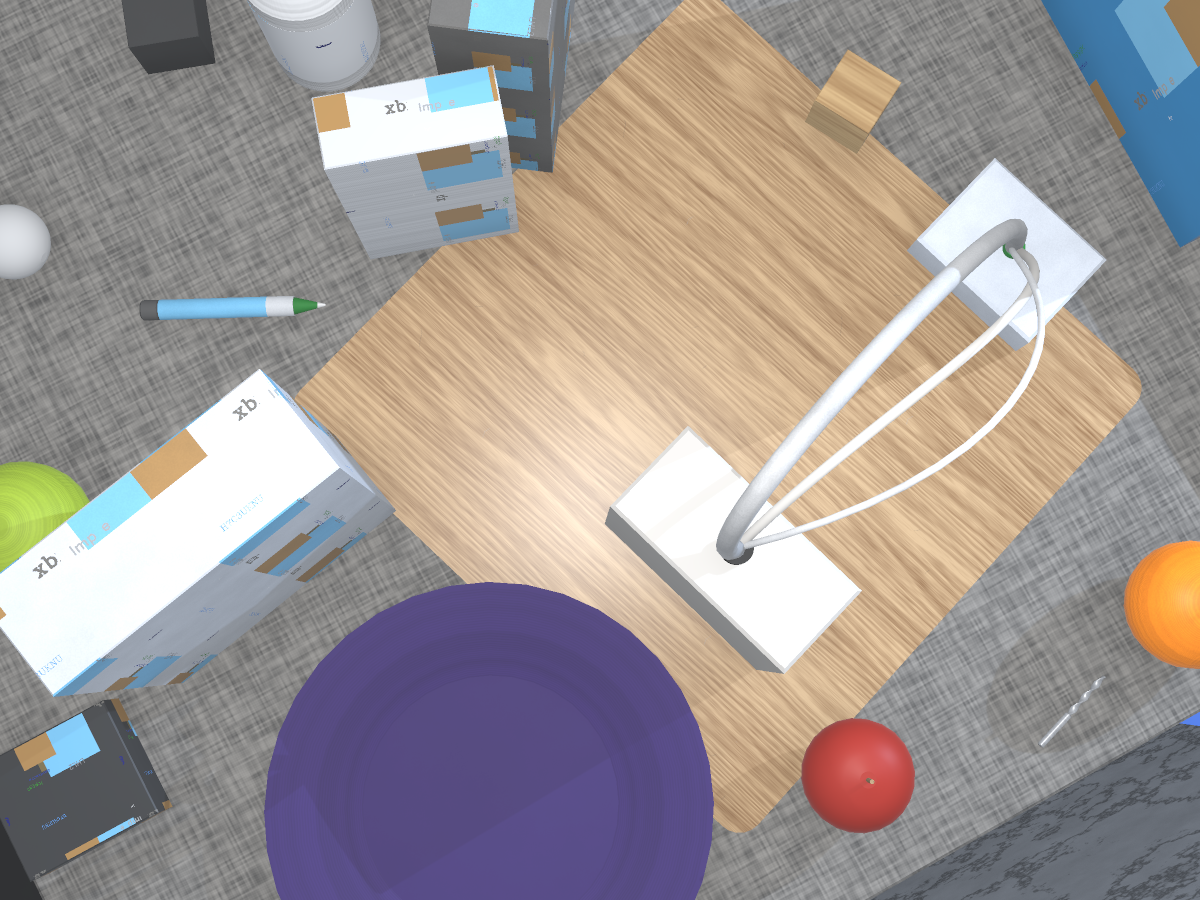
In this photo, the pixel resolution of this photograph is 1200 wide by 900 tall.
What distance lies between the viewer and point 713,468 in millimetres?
765

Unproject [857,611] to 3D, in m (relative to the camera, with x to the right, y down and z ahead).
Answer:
(0.154, 0.096, 0.875)

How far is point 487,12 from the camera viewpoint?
0.71 meters

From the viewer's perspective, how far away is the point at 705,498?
76.2 cm

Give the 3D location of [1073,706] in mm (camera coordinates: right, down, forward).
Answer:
(280, 152, 868)

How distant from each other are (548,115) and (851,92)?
0.20 meters

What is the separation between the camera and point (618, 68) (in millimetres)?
915

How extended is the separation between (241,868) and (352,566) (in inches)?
7.27

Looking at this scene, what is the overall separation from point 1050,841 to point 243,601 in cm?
92.3

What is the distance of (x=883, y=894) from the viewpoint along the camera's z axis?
1.52m

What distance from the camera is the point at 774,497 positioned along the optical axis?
2.895 ft

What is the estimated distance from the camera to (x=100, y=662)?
0.65 m

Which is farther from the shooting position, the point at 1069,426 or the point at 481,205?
the point at 1069,426

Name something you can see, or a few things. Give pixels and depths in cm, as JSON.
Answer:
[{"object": "cube", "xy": [852, 101], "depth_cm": 87.6}, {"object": "box", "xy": [420, 161], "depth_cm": 74.0}]

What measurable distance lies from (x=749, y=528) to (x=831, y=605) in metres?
0.06

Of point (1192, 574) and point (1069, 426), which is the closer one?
point (1192, 574)

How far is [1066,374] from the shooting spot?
35.28 inches

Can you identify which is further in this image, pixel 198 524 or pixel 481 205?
pixel 481 205
